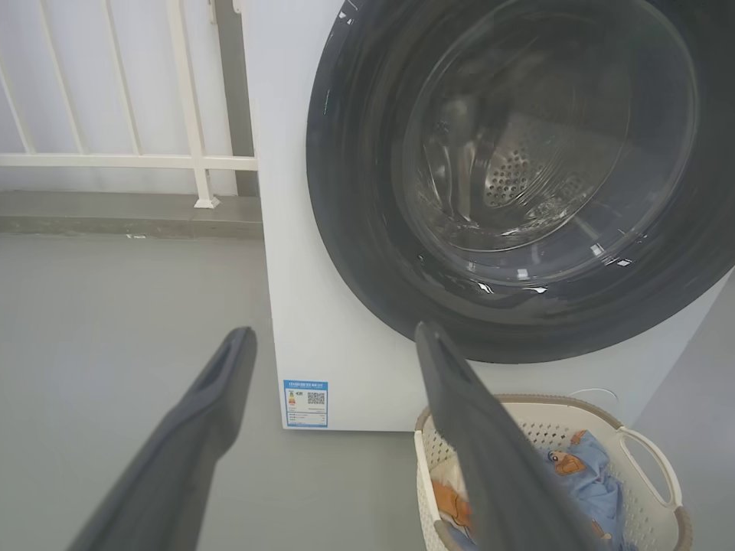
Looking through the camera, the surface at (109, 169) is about 1.192 m away.
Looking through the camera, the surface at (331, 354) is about 0.514 m away.
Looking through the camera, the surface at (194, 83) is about 1.062 m away.
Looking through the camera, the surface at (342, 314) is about 0.484 m away.
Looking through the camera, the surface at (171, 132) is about 1.127 m away.
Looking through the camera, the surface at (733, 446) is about 0.662 m away.
